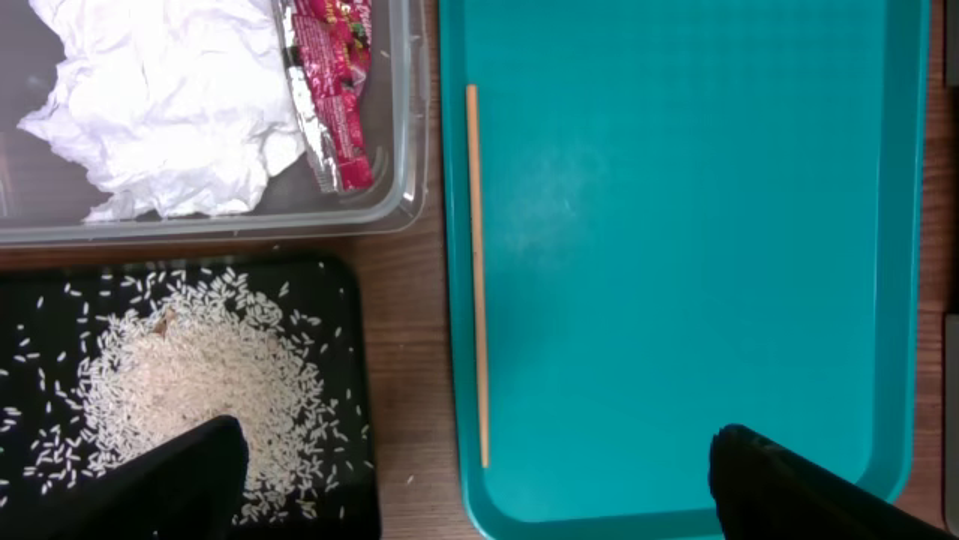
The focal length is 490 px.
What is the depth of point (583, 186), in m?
0.308
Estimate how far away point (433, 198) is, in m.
0.304
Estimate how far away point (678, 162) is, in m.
0.310
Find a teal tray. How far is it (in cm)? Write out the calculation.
Pixel: (700, 126)
Endpoints: (448, 270), (916, 270)
Span in the image = 916 − 448 = 468 px
True span ≈ 30.4 cm
Distance = focal length × true span ÷ span in the image = 490 × 30.4 ÷ 468 = 31.8 cm
